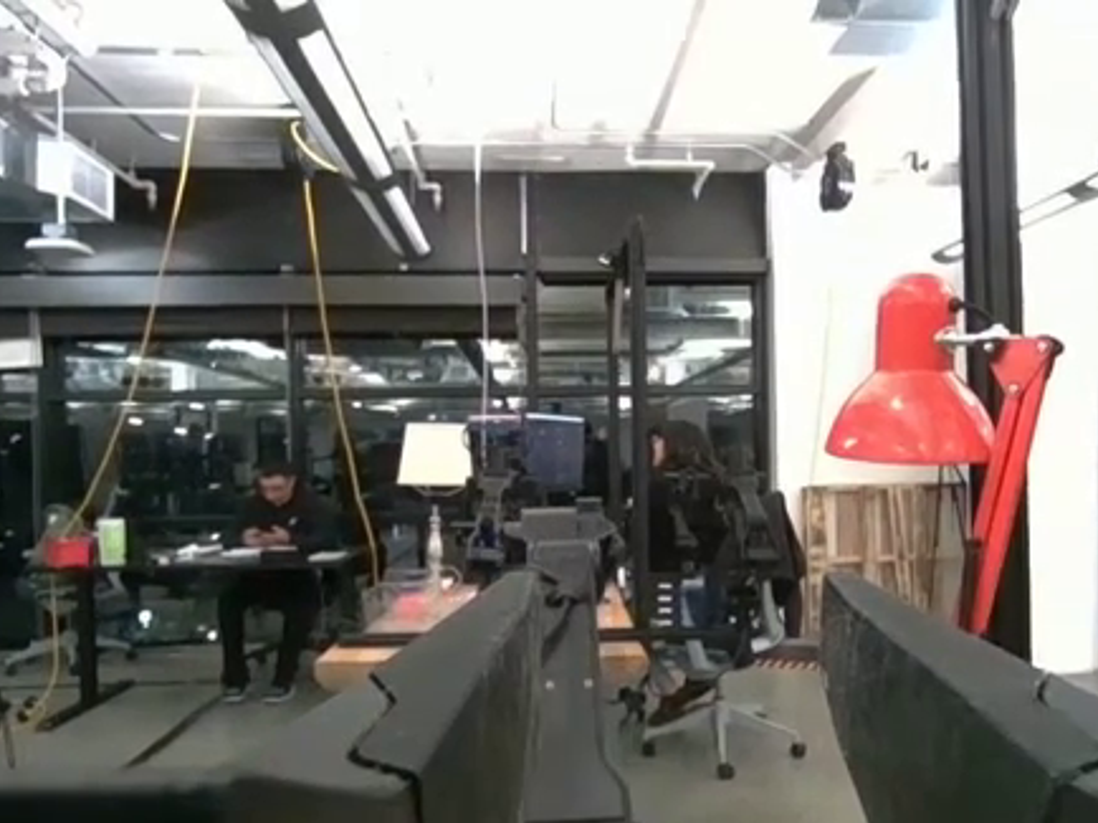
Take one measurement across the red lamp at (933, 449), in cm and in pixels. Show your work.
Real span ≈ 13.5 cm
Opposite edges: (833, 423), (1024, 473)
Apparent span = √((1024 - 833)² + (473 - 423)²) = 197 px
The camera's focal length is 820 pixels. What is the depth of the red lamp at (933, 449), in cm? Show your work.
Distance from the camera = focal length · real span / apparent span = 820 · 13.5 / 197 = 56.2 cm
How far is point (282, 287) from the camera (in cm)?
501.7
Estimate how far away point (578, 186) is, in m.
5.219
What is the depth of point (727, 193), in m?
5.267
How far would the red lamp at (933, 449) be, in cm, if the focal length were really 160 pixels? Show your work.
Distance from the camera = focal length · real span / apparent span = 160 · 13.5 / 197 = 11.0 cm
